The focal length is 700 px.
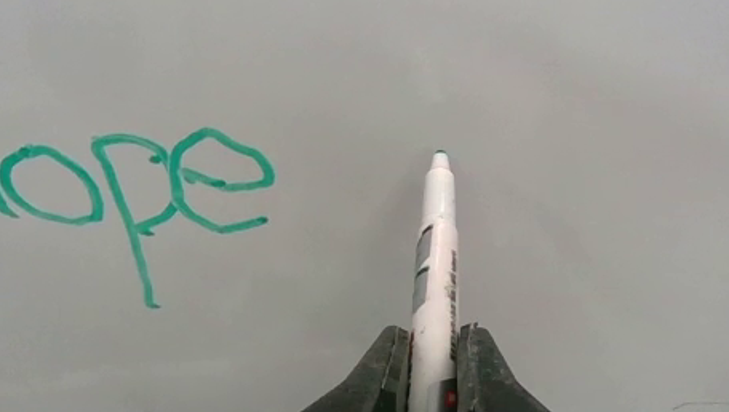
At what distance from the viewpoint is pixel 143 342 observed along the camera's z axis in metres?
0.259

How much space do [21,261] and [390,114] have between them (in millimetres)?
131

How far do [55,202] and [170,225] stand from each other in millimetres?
34

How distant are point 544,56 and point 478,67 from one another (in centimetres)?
1.9

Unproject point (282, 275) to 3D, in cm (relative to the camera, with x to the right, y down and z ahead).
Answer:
(-2.7, 2.4, 24.0)

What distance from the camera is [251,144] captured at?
21.5cm

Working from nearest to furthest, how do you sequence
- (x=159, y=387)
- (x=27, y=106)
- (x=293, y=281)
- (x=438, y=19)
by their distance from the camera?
(x=438, y=19)
(x=27, y=106)
(x=293, y=281)
(x=159, y=387)

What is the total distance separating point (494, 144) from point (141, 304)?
0.133 m

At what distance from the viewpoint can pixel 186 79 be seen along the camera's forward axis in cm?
20.5

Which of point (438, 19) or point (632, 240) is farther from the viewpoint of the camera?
point (632, 240)

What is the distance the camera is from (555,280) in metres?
0.236

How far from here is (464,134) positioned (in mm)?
209

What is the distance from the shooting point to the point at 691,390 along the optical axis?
26.3cm

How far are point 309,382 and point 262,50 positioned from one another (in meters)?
0.129

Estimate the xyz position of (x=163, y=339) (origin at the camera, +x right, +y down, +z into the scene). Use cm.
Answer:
(-7.1, 4.8, 25.8)

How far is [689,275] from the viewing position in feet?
0.763

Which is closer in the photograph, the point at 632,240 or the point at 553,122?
the point at 553,122

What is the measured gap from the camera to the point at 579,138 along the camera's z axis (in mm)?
207

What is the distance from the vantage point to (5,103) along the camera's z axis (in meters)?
0.211

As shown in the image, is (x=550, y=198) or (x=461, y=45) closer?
(x=461, y=45)

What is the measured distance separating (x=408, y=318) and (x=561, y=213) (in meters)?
0.067

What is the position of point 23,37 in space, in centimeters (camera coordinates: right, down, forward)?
(-8.8, -4.4, 20.0)

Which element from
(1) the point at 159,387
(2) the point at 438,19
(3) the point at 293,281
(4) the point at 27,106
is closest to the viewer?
(2) the point at 438,19
